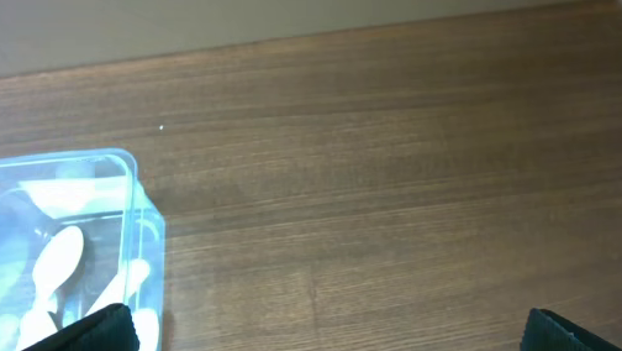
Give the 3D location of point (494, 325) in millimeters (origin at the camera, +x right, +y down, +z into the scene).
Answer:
(160, 131, 339)

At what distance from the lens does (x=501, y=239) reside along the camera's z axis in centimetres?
37.5

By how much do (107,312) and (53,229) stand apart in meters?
0.351

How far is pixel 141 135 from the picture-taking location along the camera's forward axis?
43.4 centimetres

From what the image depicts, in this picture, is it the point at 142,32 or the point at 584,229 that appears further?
the point at 142,32

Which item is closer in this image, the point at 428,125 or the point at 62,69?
the point at 428,125

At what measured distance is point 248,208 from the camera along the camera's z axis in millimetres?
393

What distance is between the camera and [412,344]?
1.092ft

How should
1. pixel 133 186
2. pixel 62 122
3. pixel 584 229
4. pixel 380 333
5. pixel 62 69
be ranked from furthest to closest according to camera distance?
1. pixel 62 69
2. pixel 62 122
3. pixel 584 229
4. pixel 380 333
5. pixel 133 186

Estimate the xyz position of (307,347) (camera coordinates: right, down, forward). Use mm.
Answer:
(-2, 144, 333)

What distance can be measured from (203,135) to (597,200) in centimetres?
41.5

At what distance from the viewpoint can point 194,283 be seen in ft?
1.180

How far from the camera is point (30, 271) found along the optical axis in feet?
1.171

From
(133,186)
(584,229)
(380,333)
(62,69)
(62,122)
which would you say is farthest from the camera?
(62,69)

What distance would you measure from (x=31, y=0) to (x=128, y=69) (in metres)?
0.108

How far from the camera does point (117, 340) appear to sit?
3.49 inches

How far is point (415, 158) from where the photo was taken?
16.44 inches

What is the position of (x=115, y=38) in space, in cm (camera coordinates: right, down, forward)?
(-21.8, -15.2, 45.6)

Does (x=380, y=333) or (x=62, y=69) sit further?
(x=62, y=69)

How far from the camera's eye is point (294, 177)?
40.9cm

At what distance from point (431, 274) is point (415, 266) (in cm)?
1.6

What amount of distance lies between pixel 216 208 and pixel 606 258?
37.6 centimetres

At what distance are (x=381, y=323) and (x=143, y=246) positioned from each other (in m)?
0.210
